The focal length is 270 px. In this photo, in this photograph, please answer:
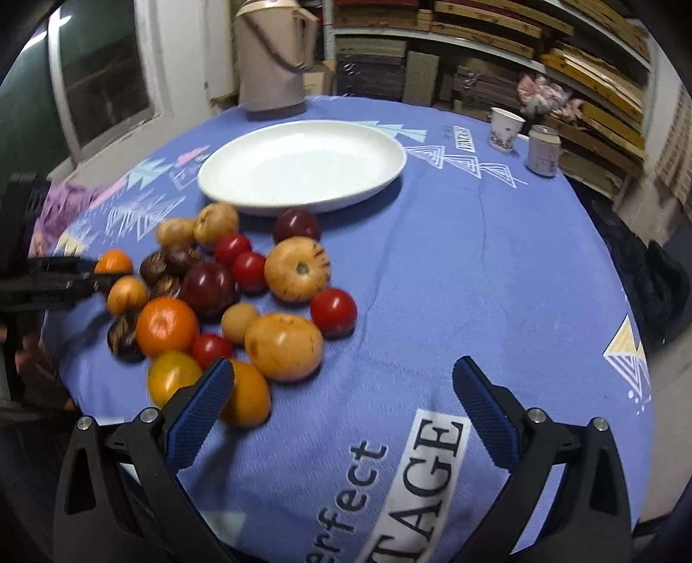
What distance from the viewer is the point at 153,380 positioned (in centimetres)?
11.3

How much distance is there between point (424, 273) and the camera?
8.22 inches

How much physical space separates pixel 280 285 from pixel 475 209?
0.235 m

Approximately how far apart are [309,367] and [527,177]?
45.9cm

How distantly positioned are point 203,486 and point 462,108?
1587 mm

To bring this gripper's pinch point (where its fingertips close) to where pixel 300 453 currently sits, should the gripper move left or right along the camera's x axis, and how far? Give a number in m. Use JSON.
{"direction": "left", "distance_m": 0.023}

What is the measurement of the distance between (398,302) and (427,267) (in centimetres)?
4.6

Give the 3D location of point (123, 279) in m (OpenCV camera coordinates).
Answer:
(-0.182, -0.005, 0.166)

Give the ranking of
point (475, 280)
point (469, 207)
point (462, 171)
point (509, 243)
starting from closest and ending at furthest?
1. point (475, 280)
2. point (509, 243)
3. point (469, 207)
4. point (462, 171)

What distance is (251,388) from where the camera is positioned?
0.122 meters

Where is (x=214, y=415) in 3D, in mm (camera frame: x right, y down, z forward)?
(-52, 52, 89)

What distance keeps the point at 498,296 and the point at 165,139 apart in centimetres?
164.1

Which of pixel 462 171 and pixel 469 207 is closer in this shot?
pixel 469 207

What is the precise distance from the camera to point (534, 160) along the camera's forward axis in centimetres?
35.3

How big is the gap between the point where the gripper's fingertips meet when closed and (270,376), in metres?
0.042

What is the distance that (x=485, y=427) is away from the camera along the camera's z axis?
7.4cm

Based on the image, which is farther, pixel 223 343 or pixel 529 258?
pixel 529 258

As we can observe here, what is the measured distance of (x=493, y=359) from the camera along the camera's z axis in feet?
0.515

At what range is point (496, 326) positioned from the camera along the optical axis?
17.3 centimetres

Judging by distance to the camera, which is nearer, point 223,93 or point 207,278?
point 207,278

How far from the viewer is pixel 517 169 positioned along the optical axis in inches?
14.48

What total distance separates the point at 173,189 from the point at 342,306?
0.336 m

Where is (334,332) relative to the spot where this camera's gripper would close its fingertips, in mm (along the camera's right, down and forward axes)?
(-6, -7, 35)

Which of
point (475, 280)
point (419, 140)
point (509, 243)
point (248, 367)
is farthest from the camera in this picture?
point (419, 140)

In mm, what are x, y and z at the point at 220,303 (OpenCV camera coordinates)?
(-83, 12, 168)

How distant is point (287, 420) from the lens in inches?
5.30

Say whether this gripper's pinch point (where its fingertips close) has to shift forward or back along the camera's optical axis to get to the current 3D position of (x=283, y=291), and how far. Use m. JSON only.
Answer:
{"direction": "forward", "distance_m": 0.045}
